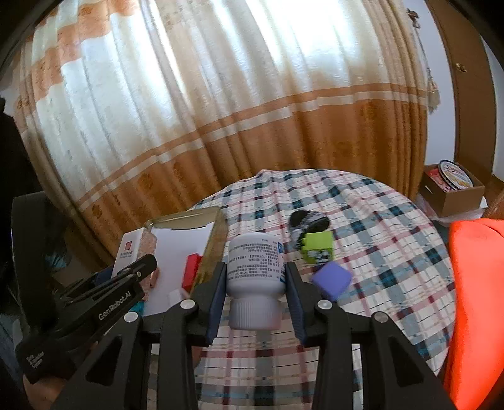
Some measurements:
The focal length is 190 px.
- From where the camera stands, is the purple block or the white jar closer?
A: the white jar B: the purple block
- A
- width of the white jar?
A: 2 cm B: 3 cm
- B
